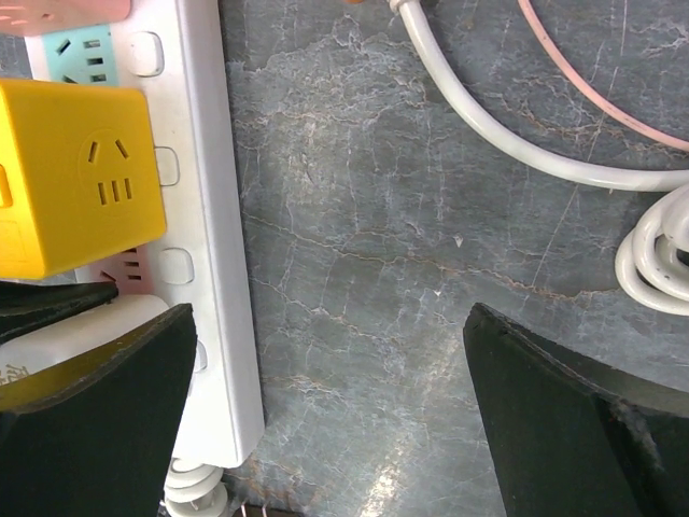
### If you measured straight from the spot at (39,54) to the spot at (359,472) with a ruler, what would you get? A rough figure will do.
24 centimeters

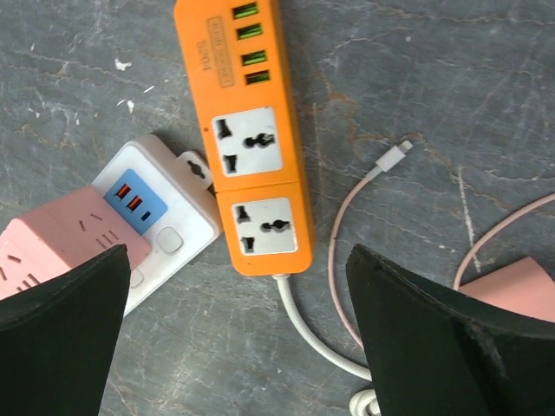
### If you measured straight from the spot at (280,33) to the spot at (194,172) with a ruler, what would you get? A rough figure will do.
10 centimeters

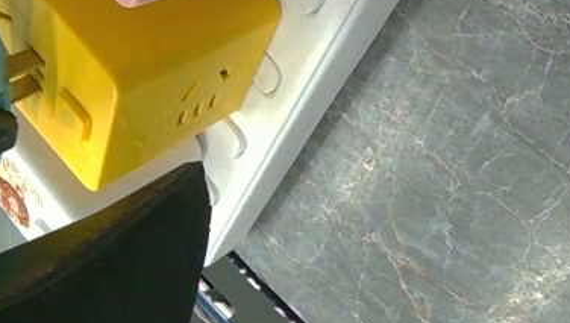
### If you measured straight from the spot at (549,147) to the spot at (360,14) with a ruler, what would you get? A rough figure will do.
7 centimeters

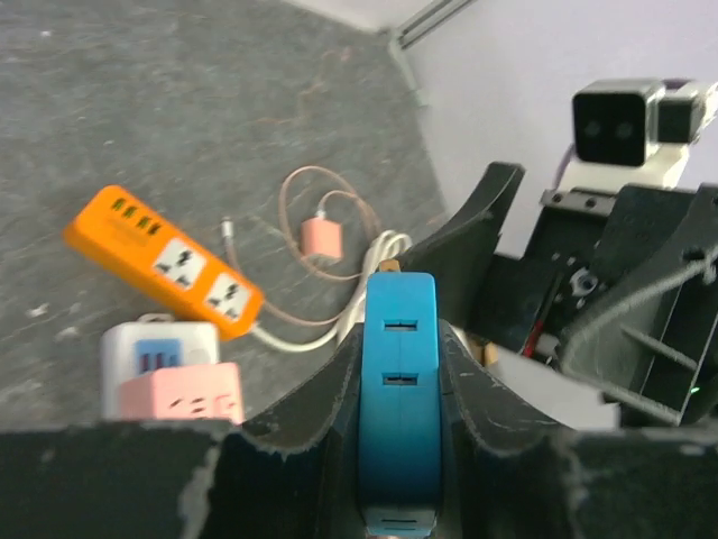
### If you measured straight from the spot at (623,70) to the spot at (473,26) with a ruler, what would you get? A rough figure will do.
26 centimeters

